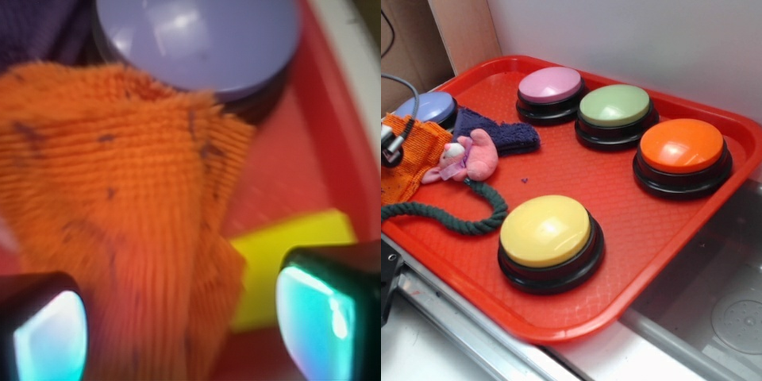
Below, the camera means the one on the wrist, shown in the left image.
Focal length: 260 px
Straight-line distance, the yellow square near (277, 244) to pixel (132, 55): 8.3 cm.
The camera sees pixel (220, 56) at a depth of 9.0 cm.
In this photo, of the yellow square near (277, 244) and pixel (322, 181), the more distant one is pixel (322, 181).
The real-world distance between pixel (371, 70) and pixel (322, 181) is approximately 7.4 cm.
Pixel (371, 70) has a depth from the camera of 13.7 cm.
